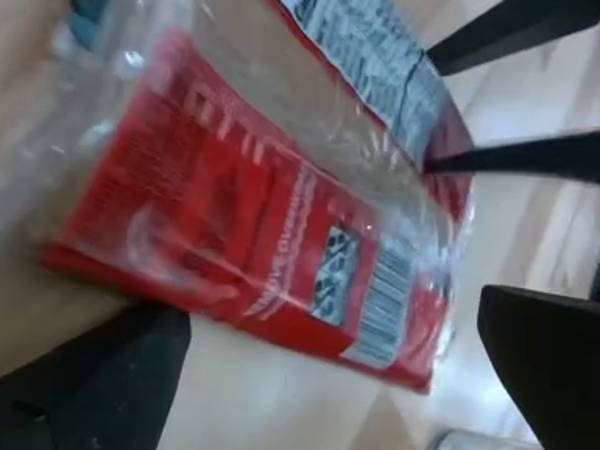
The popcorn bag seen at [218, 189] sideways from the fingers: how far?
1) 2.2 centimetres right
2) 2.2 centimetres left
2
